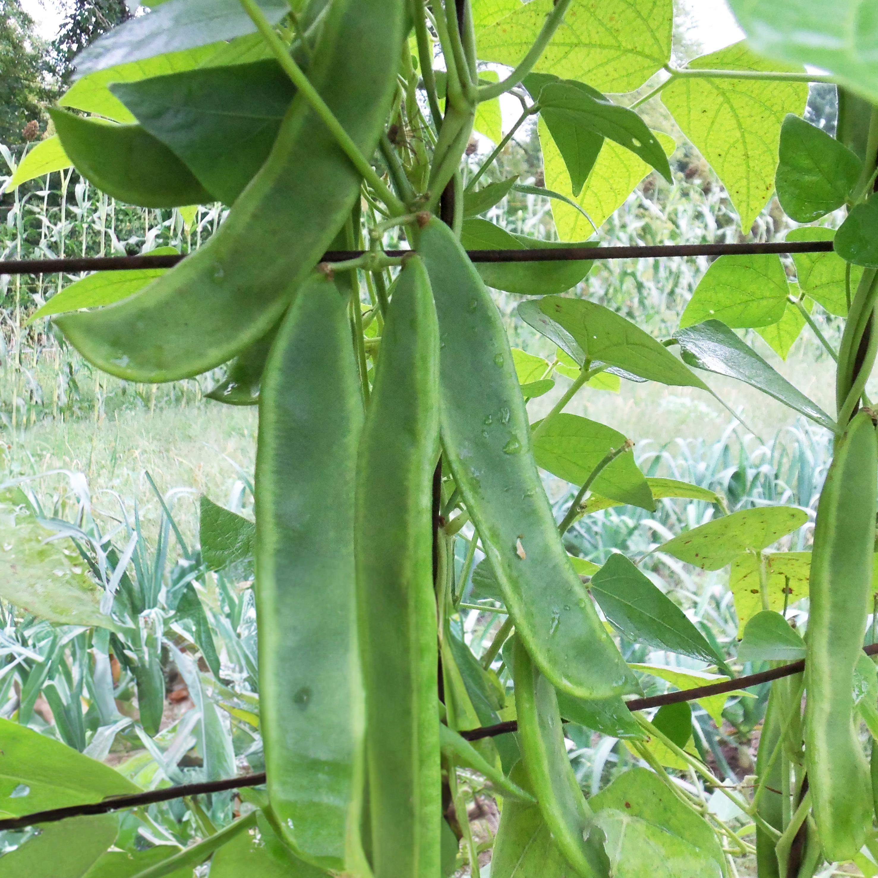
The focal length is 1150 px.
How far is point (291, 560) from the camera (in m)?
0.29
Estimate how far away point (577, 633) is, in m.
0.31
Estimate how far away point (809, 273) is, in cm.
46.4
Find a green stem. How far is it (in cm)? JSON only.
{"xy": [590, 483], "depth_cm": 42.4}
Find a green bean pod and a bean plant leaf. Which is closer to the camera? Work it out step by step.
Green bean pod: pixel (308, 576), depth ≈ 29.0 cm
Bean plant leaf: pixel (609, 340), depth ≈ 38.4 cm
Comparison: 29.0 < 38.4
Closer: green bean pod
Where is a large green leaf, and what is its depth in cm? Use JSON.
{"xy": [737, 123], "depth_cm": 47.4}
